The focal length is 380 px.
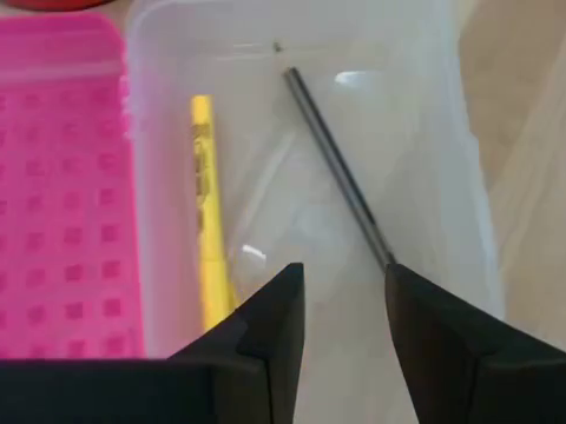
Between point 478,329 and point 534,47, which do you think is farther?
point 534,47

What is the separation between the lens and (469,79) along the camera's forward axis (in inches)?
7.23

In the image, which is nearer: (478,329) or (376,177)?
(478,329)

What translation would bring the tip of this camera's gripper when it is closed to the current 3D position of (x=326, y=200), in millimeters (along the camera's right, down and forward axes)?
(2, -25, 69)

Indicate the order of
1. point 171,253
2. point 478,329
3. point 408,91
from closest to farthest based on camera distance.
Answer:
1. point 478,329
2. point 171,253
3. point 408,91

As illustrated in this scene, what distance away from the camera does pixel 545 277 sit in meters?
0.168

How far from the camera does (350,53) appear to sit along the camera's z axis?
18.5 cm

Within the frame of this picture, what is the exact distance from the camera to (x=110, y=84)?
191 mm

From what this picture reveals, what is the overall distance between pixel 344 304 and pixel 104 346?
0.357ft

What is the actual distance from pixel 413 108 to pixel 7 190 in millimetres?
196

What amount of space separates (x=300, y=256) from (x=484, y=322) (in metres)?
0.111

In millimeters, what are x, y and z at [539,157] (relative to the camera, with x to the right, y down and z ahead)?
(125, -27, 176)

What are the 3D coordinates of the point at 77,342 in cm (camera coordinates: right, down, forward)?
(-9.1, 5.8, 17.5)

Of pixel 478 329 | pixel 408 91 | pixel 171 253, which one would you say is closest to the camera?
pixel 478 329

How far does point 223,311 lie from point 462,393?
0.374 ft

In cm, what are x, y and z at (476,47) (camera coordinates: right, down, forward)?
(9.8, -8.3, 18.6)

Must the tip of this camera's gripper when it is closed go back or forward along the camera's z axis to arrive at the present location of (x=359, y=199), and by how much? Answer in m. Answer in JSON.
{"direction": "forward", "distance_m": 0.066}

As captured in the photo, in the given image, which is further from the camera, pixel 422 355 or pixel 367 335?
pixel 367 335

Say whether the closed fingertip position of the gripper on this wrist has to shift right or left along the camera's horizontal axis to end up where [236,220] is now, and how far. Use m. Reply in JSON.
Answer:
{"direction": "left", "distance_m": 0.039}

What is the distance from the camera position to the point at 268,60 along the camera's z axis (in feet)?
0.610

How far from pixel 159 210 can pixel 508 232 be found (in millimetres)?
156

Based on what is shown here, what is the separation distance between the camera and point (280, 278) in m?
0.095

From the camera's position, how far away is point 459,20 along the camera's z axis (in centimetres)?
18.8

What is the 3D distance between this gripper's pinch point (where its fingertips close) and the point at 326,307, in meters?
0.067

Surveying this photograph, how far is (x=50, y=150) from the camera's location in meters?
0.188

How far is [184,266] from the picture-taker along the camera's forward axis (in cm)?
17.0

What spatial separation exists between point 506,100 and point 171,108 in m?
0.162
